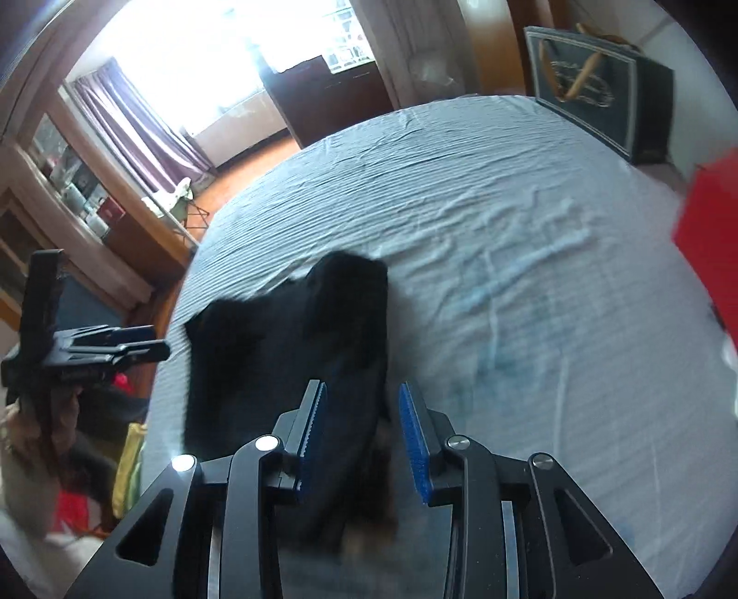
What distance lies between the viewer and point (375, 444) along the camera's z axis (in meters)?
0.191

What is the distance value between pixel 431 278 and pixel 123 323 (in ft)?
11.583

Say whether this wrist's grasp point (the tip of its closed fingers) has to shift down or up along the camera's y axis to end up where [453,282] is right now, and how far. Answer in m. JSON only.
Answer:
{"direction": "up", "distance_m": 0.062}

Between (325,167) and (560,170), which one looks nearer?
(560,170)

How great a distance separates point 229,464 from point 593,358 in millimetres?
233

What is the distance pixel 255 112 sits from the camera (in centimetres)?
282.6

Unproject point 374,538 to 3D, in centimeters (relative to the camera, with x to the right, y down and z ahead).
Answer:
(0.5, 15.9, 15.0)

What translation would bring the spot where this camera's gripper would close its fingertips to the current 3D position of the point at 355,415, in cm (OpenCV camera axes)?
(-0.9, 3.7, 6.0)

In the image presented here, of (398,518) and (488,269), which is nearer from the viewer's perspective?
(398,518)

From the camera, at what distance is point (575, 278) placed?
20.0cm

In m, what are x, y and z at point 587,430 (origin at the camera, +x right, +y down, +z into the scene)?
(0.153, 0.083, 0.138)

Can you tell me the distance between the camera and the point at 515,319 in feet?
0.672

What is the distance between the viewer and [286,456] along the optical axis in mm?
72

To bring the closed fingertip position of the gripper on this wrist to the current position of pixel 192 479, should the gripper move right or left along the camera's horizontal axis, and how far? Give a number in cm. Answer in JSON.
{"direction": "left", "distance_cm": 4.8}

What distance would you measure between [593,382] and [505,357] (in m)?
0.076

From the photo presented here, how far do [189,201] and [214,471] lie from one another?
3.671 m

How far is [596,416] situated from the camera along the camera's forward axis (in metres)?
0.140

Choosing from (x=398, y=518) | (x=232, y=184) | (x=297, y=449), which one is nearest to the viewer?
(x=297, y=449)

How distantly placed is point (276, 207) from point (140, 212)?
102.96 inches

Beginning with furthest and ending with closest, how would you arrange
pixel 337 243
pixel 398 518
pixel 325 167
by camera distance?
pixel 325 167 → pixel 337 243 → pixel 398 518

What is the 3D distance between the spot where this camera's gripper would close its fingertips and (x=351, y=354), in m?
0.090

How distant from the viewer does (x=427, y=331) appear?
0.228m

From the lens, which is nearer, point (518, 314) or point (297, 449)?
point (297, 449)

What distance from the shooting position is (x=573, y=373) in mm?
164

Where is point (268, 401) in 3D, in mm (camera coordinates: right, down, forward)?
(-84, 78, 224)

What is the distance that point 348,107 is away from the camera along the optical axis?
4.928 ft

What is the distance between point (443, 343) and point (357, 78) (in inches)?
73.06
